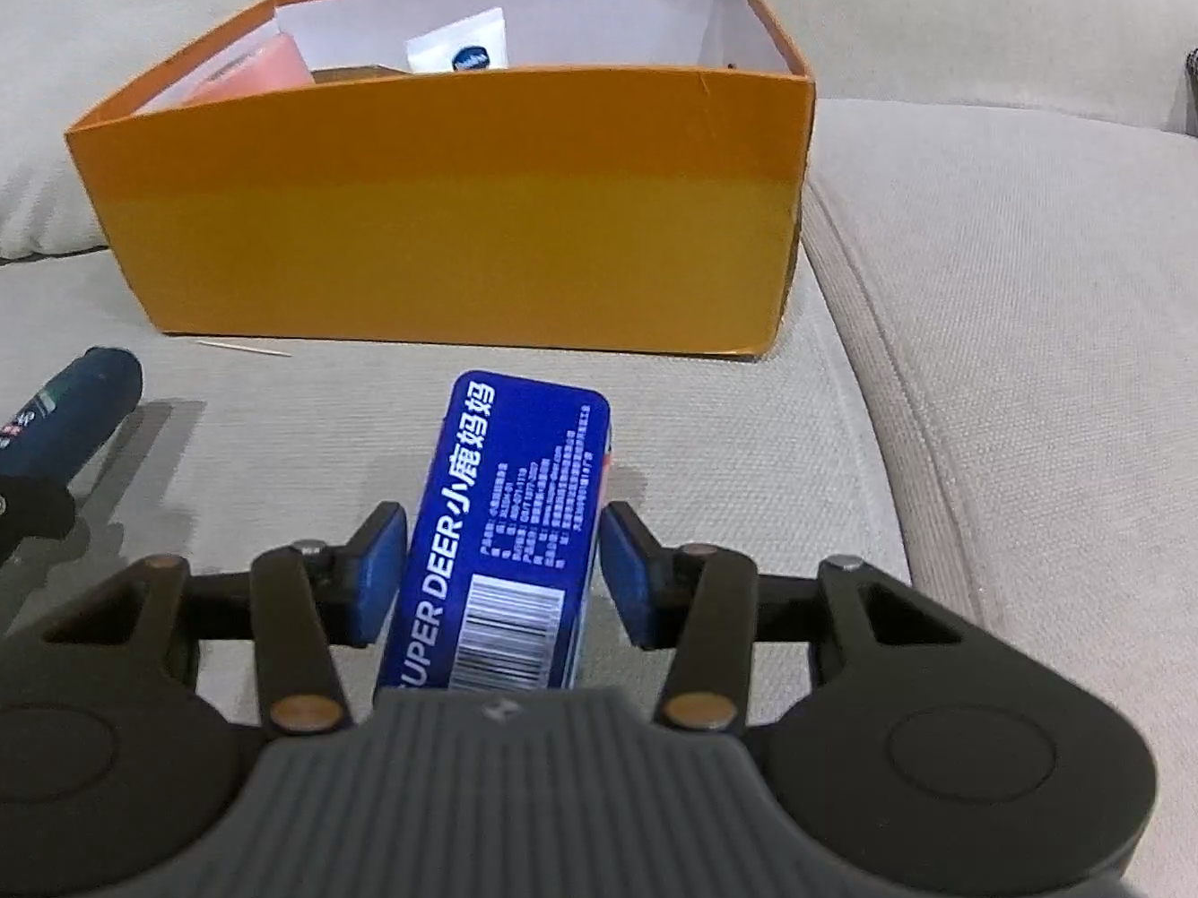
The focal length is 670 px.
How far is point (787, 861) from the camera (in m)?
0.037
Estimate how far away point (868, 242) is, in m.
0.298
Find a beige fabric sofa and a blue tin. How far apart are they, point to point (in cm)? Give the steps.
Beige fabric sofa: pixel (1009, 339), depth ≈ 23.8 cm
Blue tin: pixel (516, 499), depth ≈ 12.9 cm
Offset across the image ≈ 22.0 cm
Depth offset = 23.8 - 12.9 = 10.9 cm
Straight-line distance = √(offset across the image² + depth offset²) = √(22.0² + 10.9²) = 24.6 cm
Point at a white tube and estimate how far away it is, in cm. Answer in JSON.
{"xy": [458, 42], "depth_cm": 23.9}
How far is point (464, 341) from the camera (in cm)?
26.1
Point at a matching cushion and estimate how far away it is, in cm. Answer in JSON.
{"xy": [112, 24], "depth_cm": 34.8}
